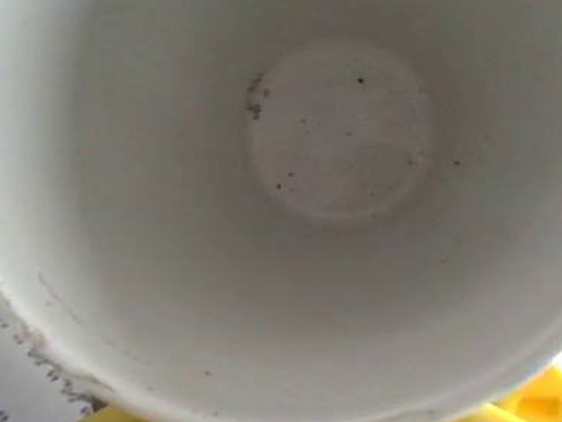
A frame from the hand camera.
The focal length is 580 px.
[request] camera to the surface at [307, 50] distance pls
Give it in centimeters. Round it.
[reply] 14
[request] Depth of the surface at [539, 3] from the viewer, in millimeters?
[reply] 82
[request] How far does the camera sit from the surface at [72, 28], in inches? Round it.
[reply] 3
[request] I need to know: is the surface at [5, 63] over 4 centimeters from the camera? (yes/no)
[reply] yes
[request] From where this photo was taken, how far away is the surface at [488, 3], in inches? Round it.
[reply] 4
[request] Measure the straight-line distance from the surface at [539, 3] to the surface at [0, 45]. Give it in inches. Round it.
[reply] 3
